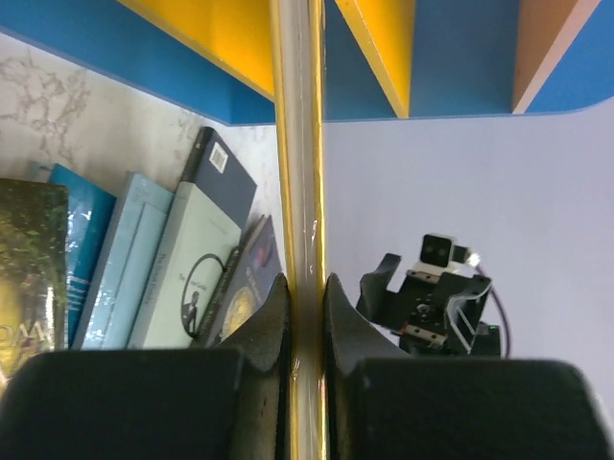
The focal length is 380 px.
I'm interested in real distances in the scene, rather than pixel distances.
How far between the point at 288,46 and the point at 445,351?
1.332ft

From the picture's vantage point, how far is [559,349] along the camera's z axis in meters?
0.752

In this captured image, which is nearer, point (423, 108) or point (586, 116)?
point (423, 108)

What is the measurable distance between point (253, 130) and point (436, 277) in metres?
0.392

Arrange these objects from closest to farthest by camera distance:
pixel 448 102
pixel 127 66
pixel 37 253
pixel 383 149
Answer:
pixel 37 253 → pixel 127 66 → pixel 448 102 → pixel 383 149

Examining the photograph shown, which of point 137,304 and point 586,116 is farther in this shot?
point 586,116

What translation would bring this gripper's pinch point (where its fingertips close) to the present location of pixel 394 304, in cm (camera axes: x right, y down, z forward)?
(10.4, 7.2, 31.8)

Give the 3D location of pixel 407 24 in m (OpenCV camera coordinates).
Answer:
(0.104, -0.228, 0.410)

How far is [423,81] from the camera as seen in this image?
1.545ft

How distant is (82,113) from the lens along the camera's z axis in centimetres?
35.4

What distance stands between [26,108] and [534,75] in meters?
0.428

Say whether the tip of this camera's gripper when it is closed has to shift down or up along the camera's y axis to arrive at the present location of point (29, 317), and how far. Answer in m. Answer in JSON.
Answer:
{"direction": "down", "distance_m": 0.046}

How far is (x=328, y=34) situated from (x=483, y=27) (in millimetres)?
196

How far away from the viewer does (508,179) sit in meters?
0.772

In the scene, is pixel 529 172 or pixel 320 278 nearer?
pixel 320 278

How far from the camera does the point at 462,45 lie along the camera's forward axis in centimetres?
45.3

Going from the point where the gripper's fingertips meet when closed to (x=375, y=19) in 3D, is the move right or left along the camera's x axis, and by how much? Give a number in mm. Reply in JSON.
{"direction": "right", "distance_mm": 48}

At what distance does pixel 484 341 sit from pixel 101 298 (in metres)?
0.439

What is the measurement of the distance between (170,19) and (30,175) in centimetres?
17.9

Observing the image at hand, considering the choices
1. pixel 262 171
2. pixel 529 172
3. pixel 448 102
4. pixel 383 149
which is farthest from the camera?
pixel 383 149

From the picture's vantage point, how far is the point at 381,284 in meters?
0.458

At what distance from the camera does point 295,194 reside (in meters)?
0.104

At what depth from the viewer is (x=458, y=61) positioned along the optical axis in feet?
1.492

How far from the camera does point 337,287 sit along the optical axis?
12.2 cm

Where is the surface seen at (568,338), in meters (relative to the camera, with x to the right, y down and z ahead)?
(0.513, 0.215, 0.746)

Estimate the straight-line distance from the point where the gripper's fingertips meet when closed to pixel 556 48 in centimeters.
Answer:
26.3

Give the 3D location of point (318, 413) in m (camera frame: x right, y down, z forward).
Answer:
(0.002, 0.058, 0.119)
